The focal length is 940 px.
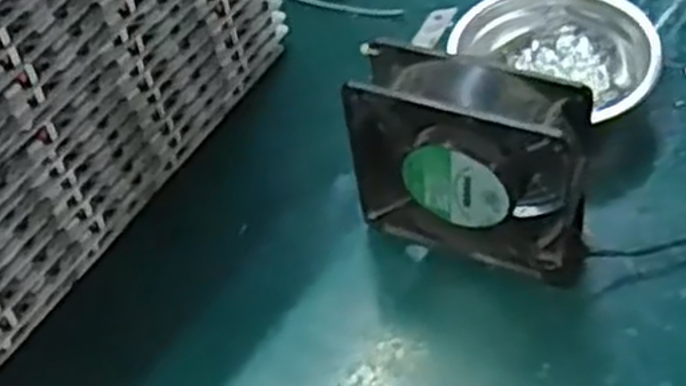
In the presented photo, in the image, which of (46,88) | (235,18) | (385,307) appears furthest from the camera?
(235,18)

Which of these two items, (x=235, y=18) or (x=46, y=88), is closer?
(x=46, y=88)

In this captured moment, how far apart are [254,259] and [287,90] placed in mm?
145

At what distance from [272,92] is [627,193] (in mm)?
248

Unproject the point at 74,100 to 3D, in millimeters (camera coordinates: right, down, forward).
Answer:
(-147, -50, 508)

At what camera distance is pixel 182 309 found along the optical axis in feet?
1.794

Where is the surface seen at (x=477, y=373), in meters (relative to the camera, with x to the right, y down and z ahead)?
(0.070, 0.093, 0.497)

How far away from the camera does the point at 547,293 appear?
0.525m

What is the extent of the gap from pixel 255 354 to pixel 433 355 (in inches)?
3.84

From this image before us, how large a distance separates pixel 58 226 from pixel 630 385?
1.053 feet

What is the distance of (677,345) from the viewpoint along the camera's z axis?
48.7 centimetres

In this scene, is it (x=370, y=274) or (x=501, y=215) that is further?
(x=370, y=274)

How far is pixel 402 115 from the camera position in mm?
472

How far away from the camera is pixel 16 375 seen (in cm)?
53.0

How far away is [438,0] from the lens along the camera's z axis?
67.6cm

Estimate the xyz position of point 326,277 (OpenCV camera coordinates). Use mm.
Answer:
(-10, 49, 549)

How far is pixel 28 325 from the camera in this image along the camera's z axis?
54.0cm

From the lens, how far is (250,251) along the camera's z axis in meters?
0.566

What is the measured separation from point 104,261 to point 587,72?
32.9 cm

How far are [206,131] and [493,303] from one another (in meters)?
0.223

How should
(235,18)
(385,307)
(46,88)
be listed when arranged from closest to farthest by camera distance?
(46,88) < (385,307) < (235,18)

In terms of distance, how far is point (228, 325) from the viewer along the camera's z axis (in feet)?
1.764

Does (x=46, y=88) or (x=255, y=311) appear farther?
(x=255, y=311)
